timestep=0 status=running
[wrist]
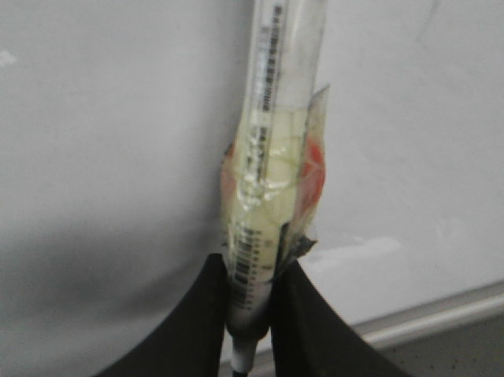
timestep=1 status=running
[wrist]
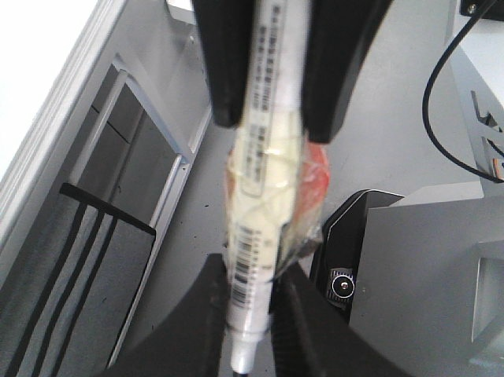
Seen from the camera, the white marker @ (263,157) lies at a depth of 8.6 centimetres.
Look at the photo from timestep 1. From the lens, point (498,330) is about 34.7 centimetres away.
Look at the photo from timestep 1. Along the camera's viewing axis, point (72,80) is 29.2 centimetres out.
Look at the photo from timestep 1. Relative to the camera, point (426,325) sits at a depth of 56.2 centimetres.
